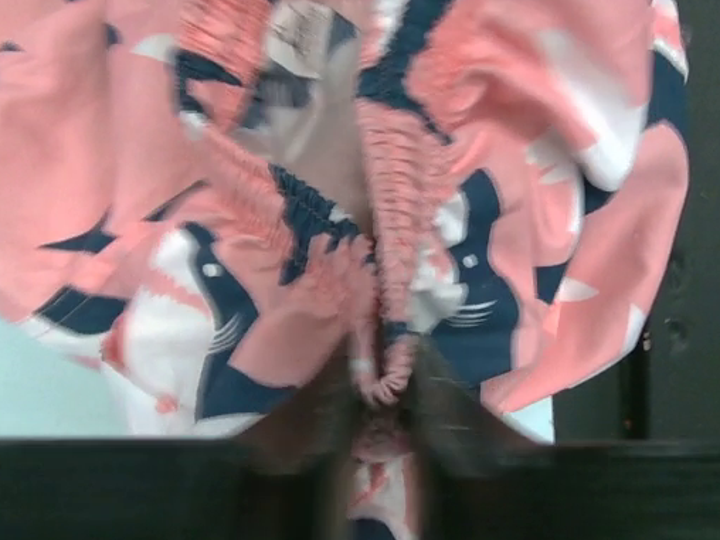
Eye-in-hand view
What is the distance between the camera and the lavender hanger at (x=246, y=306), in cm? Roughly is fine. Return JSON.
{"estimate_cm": null}

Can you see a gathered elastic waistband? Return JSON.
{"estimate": true}

